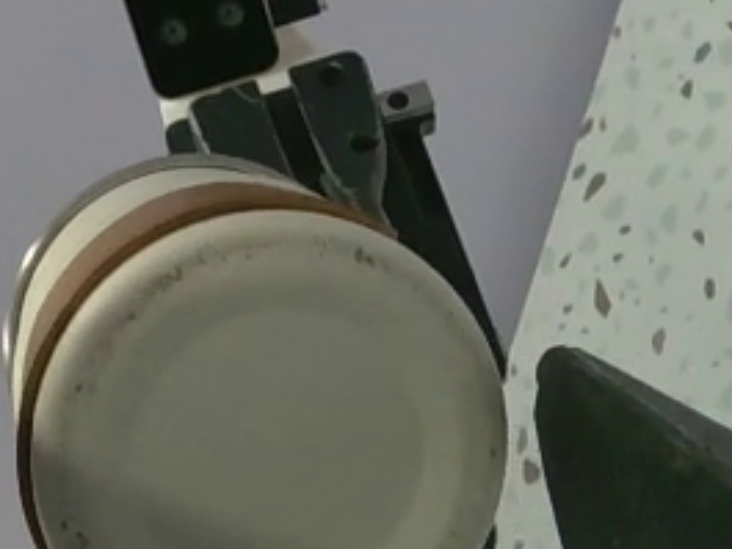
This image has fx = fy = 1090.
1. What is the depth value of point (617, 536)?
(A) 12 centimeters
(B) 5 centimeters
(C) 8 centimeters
A
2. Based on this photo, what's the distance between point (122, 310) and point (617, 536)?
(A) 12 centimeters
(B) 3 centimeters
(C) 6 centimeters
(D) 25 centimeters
C
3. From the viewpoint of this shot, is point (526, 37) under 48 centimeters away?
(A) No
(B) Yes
A
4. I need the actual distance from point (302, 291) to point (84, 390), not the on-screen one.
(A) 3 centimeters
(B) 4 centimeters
A
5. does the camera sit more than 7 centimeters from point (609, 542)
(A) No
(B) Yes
B
